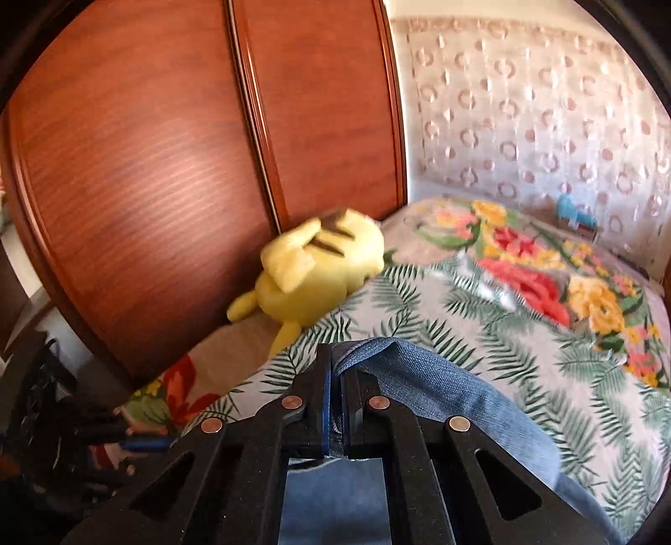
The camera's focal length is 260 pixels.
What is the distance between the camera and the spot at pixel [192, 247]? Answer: About 56.8 cm.
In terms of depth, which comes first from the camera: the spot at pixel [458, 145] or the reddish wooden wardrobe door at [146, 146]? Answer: Should be the reddish wooden wardrobe door at [146, 146].
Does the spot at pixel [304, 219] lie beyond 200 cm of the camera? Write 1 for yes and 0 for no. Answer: 0
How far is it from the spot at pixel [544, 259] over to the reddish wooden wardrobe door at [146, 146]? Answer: Looks like 129.9 cm.
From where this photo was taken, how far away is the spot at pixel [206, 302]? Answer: Roughly 64.8 cm.
